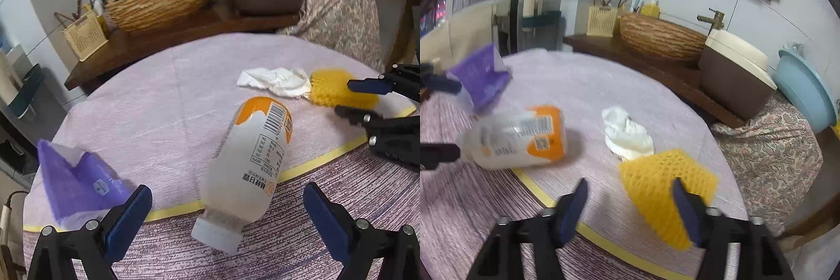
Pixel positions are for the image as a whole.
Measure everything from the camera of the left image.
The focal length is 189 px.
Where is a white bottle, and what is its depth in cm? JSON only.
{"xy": [251, 158], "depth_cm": 14.0}
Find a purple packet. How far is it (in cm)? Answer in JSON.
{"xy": [75, 180], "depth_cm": 16.0}
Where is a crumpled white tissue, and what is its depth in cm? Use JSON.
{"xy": [276, 80], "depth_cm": 23.5}
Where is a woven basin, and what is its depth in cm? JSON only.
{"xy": [162, 1], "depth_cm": 39.5}
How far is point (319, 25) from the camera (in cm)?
45.9
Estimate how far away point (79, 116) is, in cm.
28.2
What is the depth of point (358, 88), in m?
0.174
